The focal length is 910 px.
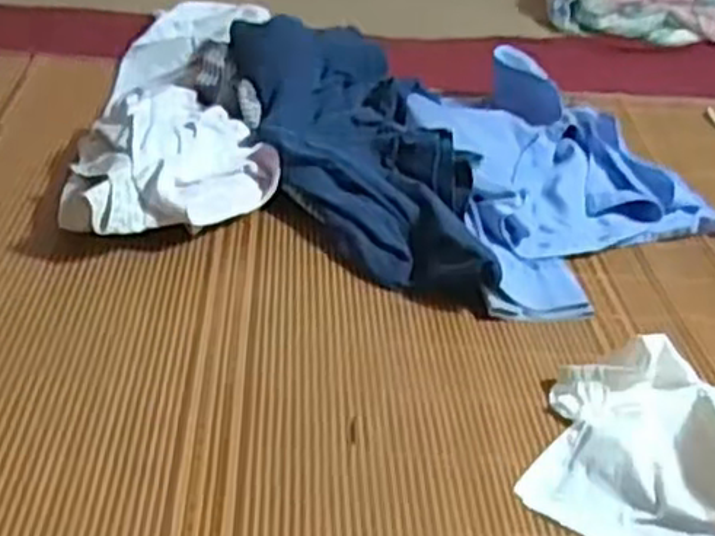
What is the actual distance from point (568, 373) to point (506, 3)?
1.01m

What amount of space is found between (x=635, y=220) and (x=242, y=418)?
1.730ft

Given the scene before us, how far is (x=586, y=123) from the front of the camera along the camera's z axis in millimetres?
1123

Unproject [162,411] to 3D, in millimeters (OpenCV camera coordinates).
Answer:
(-145, 107, 684)

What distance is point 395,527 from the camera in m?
0.61

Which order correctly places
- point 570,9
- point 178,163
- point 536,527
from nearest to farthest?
point 536,527 < point 178,163 < point 570,9

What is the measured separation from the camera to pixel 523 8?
157.4 cm

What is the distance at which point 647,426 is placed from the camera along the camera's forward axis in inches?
27.15

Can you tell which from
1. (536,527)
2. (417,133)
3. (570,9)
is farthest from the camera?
(570,9)

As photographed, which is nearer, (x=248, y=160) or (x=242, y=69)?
(x=248, y=160)

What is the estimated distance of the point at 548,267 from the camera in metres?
0.91

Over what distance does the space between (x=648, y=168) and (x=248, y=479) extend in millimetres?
619

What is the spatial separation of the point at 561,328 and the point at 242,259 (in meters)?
0.30

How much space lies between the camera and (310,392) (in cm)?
71.7

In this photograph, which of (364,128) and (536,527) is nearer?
(536,527)

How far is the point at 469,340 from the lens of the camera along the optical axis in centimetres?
80.6

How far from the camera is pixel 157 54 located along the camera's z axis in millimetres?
1153

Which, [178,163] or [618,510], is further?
[178,163]

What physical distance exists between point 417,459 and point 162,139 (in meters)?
0.42

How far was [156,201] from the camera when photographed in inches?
32.53

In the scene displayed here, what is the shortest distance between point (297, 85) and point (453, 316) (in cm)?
34.5

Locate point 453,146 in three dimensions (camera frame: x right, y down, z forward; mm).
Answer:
(100, -127, 947)

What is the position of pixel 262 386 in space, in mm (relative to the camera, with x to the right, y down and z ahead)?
(-74, 93, 720)
